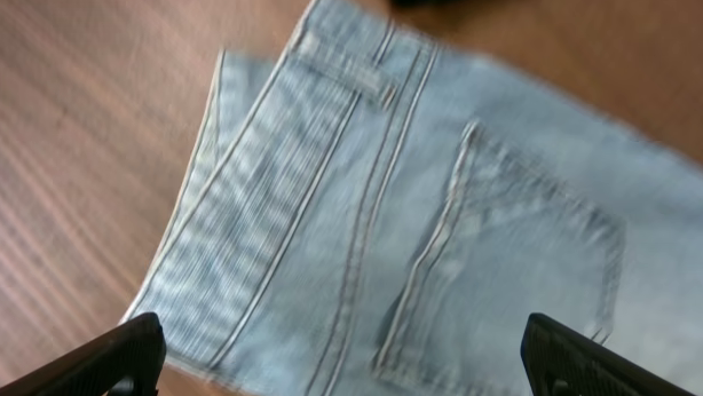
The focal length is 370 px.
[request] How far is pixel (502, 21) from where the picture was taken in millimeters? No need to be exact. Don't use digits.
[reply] Two hundred twenty-seven millimetres.
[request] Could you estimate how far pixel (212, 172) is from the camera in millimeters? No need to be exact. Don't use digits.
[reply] One hundred ninety-one millimetres.
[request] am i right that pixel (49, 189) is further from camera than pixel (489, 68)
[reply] No.
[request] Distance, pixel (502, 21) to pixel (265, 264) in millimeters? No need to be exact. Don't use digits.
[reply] Two hundred one millimetres.
